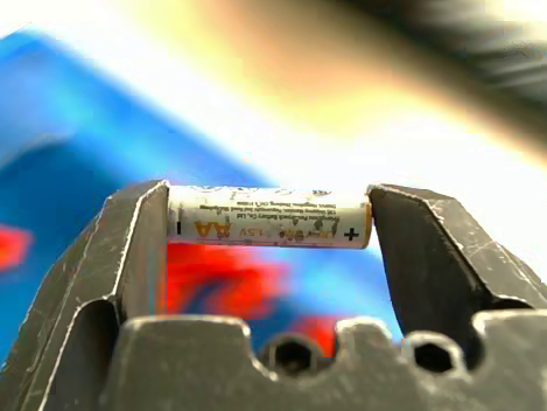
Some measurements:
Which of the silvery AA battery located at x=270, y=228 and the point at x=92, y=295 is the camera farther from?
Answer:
The silvery AA battery located at x=270, y=228.
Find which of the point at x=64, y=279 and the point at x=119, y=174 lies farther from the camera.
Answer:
The point at x=119, y=174.
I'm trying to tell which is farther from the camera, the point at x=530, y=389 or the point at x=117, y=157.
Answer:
The point at x=117, y=157.
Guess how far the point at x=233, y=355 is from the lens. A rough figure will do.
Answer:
Roughly 5 cm.
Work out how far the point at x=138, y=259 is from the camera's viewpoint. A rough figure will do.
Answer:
Roughly 7 cm.
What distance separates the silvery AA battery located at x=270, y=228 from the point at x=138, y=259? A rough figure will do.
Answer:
Roughly 4 cm.
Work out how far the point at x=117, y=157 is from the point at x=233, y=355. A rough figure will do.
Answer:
Roughly 19 cm.
